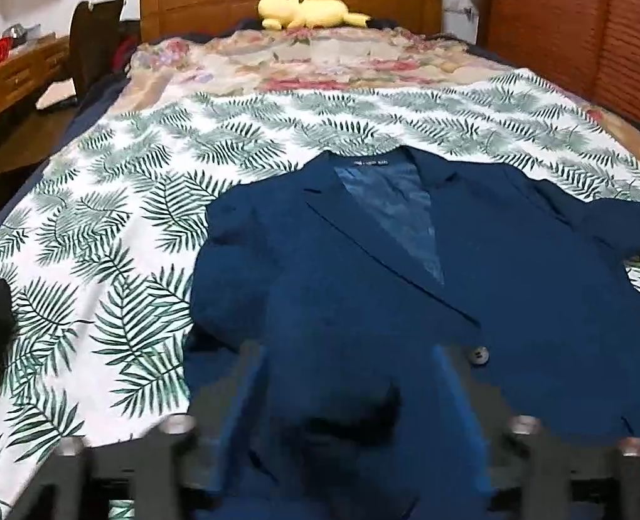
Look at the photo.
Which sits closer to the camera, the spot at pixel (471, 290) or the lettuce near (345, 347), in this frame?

can't see any lettuce

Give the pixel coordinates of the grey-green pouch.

grey-green pouch not found

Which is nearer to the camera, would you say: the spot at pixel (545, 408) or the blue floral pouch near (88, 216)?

blue floral pouch not visible

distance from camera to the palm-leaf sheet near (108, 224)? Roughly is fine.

around 44 centimetres

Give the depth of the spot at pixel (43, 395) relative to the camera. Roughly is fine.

around 25 centimetres

